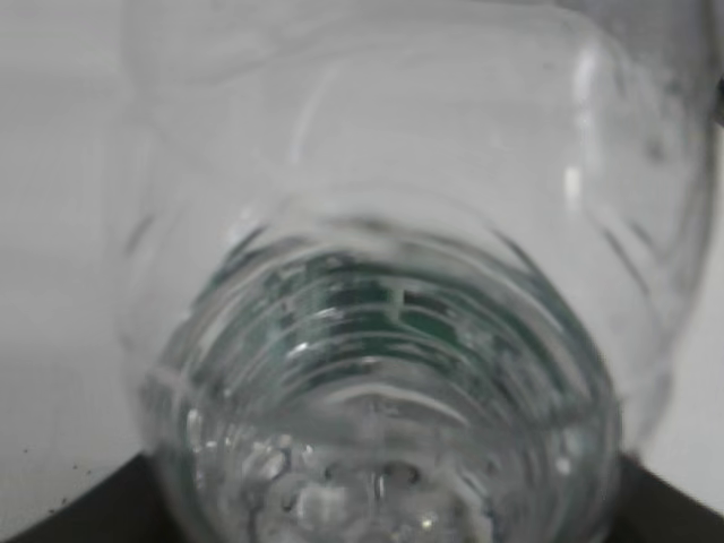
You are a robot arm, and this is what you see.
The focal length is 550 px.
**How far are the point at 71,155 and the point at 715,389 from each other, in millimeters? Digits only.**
288

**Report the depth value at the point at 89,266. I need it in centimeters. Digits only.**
21.3

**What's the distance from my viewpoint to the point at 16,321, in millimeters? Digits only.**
190

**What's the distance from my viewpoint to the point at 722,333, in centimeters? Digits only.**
21.1

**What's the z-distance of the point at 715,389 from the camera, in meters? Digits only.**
0.193

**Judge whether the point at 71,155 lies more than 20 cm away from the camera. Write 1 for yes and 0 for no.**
1

